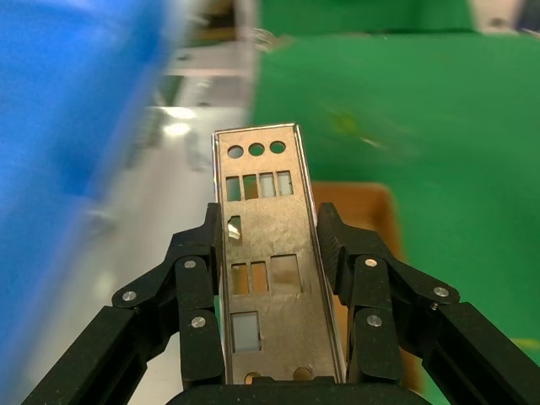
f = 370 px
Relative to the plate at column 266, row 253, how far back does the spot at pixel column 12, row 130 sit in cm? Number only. 4.0
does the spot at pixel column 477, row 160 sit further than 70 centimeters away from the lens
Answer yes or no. no
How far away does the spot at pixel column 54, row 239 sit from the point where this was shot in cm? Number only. 15.5
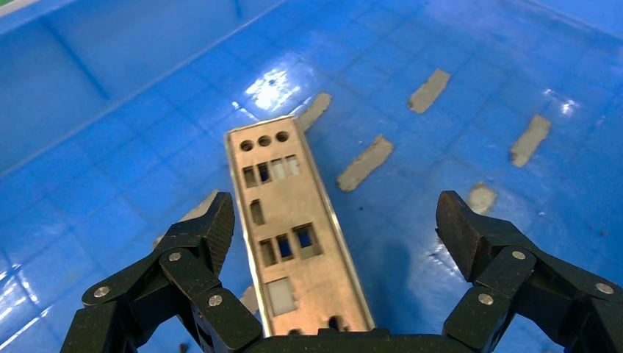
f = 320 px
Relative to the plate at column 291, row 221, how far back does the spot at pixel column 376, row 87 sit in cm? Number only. 6.7
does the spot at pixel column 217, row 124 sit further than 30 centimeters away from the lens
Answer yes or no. no
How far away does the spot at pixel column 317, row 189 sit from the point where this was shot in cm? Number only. 17.3
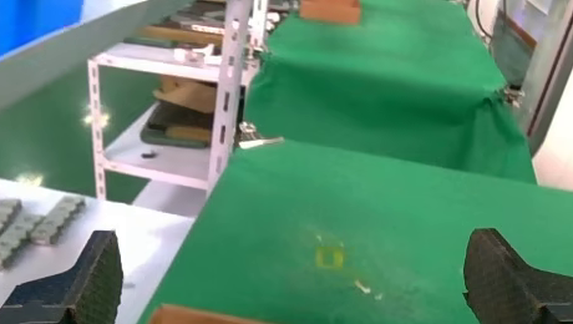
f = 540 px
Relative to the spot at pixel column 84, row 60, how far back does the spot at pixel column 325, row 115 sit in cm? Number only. 103.1
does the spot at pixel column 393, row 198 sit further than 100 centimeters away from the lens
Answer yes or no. no
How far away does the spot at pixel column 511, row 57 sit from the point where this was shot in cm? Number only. 424.0
